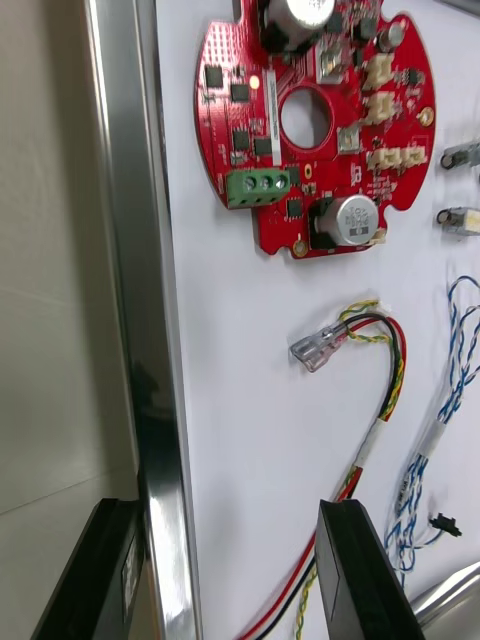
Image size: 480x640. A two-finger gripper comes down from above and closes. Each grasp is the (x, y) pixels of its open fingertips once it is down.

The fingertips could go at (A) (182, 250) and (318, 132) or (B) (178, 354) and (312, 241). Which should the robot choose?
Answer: A

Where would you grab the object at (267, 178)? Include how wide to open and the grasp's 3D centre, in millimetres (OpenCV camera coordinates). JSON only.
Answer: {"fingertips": [[251, 133], [252, 238]], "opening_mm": 32, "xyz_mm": [6, -42, 125]}

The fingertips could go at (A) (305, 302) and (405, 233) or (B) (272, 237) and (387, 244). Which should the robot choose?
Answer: B

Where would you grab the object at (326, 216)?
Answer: [[286, 226], [381, 219]]

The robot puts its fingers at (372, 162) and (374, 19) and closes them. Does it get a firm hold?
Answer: No

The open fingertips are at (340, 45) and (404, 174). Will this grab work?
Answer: No

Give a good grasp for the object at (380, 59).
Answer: [[324, 100], [420, 98]]

